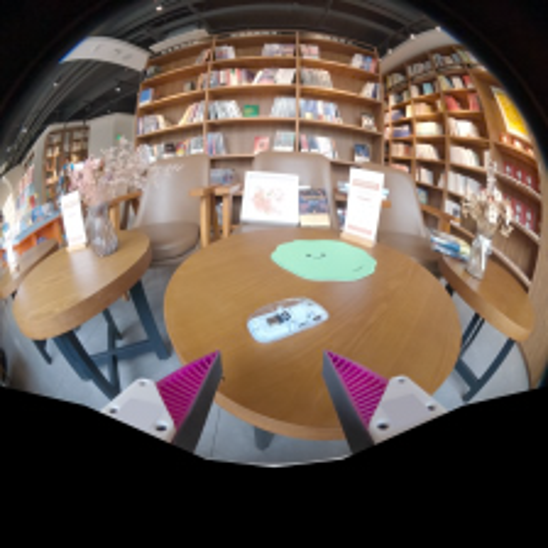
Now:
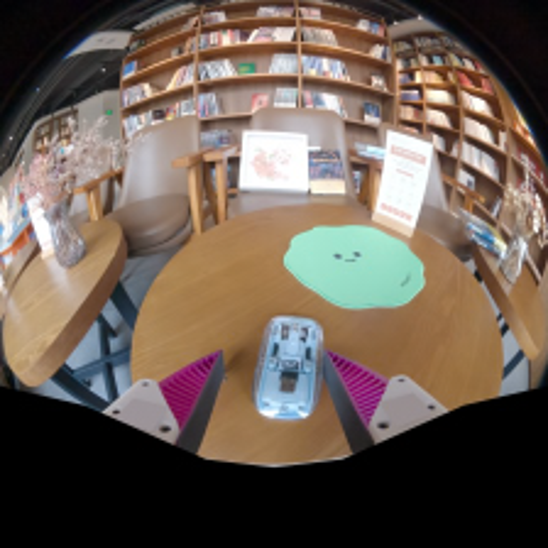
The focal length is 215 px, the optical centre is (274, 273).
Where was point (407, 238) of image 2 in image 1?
[367, 248]
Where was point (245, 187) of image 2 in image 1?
[246, 219]
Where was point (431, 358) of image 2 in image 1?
[374, 308]
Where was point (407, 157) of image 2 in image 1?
[365, 186]
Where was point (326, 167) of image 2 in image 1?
[313, 203]
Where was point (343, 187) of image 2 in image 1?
[327, 220]
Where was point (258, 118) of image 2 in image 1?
[259, 160]
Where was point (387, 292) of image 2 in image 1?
[341, 273]
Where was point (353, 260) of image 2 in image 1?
[319, 258]
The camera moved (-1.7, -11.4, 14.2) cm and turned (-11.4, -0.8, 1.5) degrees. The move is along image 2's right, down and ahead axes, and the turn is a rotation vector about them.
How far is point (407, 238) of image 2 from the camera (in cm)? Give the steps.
Match in image 1: (367, 248)
Lens distortion: too large to triangulate
Depth ≈ 39.8 cm
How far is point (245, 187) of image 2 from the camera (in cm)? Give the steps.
Match in image 1: (246, 219)
Lens distortion: too large to triangulate
Depth ≈ 84.3 cm
